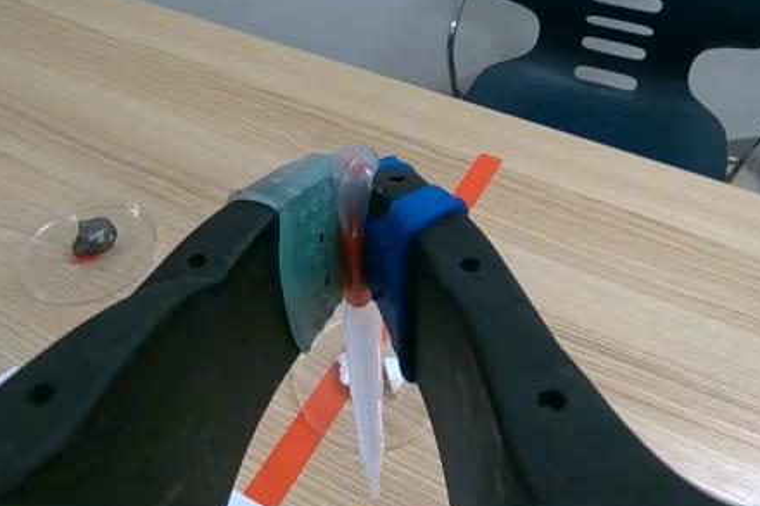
Q: Could you tell me whether the petri dish located at x=52, y=275 would fit into a gap 0.14 m wide?
A: Yes.
Q: What distance is the petri dish located at x=52, y=275 from the camera at, in meters? Just the number.
A: 0.452
